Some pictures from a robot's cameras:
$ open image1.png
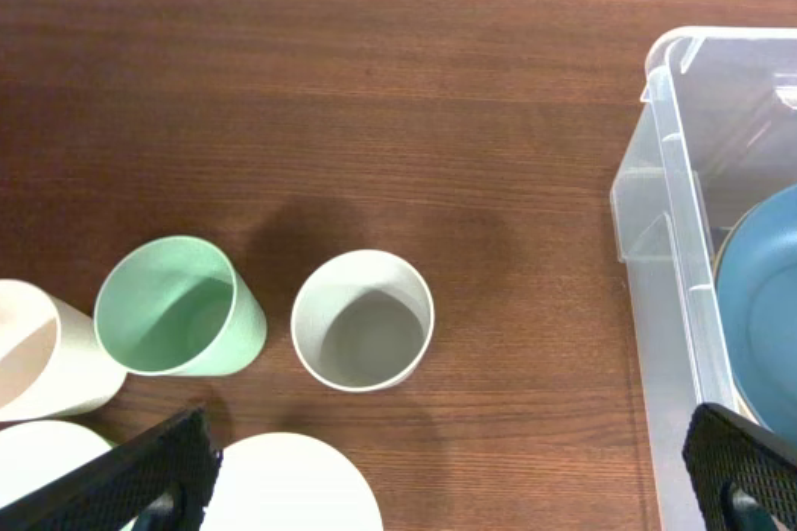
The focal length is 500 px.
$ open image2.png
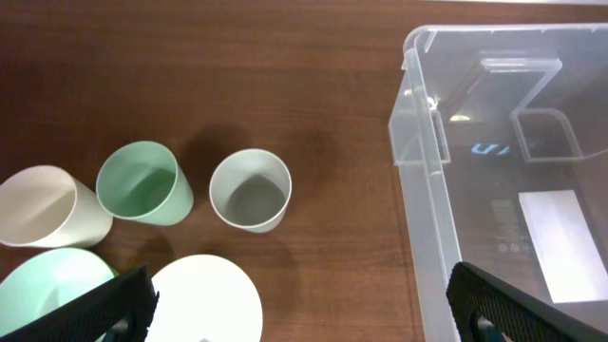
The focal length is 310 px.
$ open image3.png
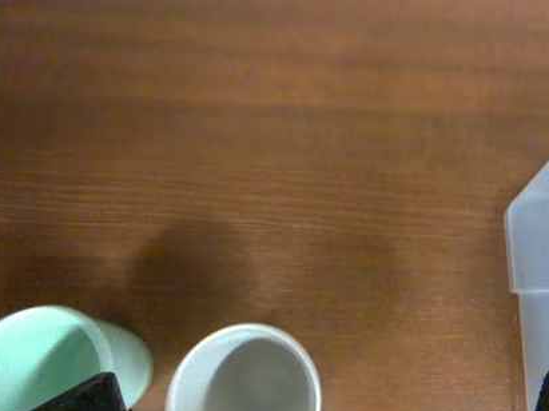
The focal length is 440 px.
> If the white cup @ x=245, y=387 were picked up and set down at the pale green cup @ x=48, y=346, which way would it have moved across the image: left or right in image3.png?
left
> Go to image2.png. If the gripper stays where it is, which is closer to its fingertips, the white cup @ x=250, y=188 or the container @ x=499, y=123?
the white cup
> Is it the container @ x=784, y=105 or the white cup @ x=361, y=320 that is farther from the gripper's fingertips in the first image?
the container
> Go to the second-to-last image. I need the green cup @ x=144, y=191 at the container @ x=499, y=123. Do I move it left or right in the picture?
right
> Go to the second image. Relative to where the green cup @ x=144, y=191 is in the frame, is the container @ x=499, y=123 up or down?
up
